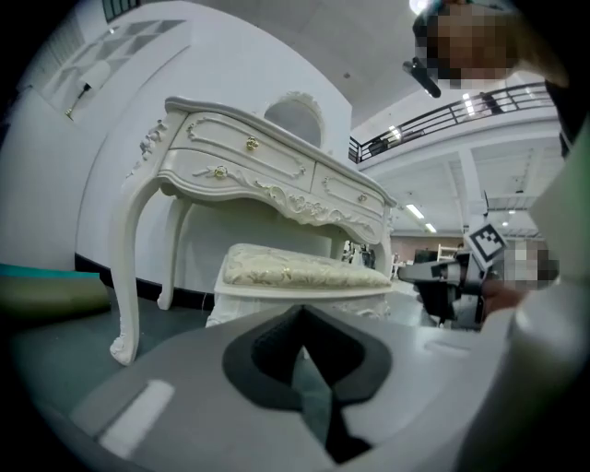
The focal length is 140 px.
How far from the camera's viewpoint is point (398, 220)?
5.322 metres

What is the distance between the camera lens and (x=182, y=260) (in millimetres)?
566

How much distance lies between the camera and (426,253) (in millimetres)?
4895

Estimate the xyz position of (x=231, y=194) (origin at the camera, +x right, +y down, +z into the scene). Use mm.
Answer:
(-155, -95, 297)

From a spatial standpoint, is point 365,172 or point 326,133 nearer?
point 326,133

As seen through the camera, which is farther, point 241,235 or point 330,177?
point 241,235

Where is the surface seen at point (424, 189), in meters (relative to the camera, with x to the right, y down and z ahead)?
(3.303, -1.225, 2.814)

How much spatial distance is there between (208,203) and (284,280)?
0.574 meters

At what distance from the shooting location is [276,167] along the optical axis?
34.9 cm

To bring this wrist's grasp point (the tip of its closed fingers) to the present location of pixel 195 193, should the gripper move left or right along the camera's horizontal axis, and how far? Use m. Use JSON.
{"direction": "left", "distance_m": 0.227}

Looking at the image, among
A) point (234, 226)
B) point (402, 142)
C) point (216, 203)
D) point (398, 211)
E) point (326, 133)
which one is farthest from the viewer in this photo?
point (398, 211)

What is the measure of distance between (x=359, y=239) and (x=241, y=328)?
19.59 inches

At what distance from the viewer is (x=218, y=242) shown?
647mm

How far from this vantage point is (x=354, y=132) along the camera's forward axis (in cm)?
373.1

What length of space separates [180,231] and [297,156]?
59.2cm

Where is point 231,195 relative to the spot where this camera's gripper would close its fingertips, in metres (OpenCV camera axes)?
(-0.165, -0.148, 0.191)

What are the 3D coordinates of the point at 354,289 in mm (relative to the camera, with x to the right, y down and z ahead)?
(98, 95, 227)

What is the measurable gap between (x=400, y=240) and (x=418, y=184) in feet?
14.369

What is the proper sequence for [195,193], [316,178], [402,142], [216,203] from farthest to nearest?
[402,142]
[216,203]
[316,178]
[195,193]

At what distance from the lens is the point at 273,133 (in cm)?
32.6

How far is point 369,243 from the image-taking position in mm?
504

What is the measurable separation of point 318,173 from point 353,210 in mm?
178

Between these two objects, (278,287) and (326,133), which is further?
(326,133)

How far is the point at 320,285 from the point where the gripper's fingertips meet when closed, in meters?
0.087

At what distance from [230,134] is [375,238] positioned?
58.4 centimetres

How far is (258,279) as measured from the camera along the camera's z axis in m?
0.151

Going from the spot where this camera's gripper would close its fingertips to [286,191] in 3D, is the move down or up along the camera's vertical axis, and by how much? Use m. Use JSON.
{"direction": "up", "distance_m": 0.174}
